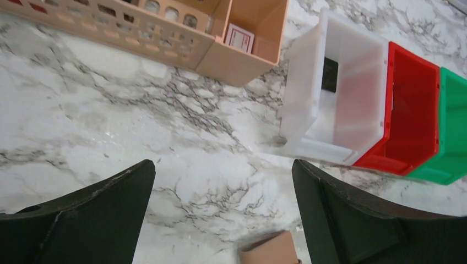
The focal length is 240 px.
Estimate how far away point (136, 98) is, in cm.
27.3
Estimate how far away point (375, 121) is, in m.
0.315
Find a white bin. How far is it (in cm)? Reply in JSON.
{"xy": [333, 122], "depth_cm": 38.2}
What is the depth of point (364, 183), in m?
0.399
